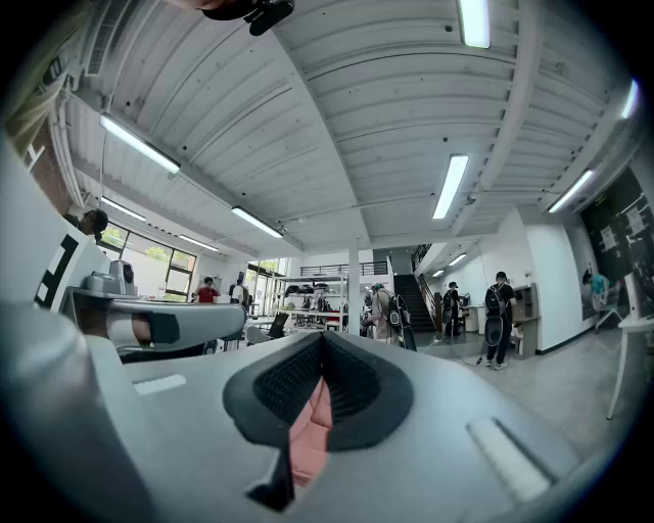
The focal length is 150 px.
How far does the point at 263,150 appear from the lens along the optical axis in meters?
1.595

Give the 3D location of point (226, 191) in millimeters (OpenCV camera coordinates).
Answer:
(-1623, -1086, 2201)

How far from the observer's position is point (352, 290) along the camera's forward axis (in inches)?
136.02

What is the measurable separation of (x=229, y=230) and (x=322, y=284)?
264.1 centimetres

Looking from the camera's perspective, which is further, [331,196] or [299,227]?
[299,227]

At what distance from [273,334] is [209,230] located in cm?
303.0

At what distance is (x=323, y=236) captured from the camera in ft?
12.234

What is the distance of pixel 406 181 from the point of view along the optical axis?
6.417 feet

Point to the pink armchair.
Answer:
(310, 429)

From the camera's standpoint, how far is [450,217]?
2591 millimetres

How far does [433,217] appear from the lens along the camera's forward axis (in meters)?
2.028

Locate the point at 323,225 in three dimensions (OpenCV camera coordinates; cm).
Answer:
(-2.5, -67.3, 322.1)

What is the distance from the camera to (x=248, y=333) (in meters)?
2.024

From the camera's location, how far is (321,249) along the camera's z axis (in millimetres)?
4090

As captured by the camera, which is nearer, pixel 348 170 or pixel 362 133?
pixel 362 133

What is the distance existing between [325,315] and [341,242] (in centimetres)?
183.8

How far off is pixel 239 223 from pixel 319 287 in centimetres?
230.1

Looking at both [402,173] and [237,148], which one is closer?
[237,148]
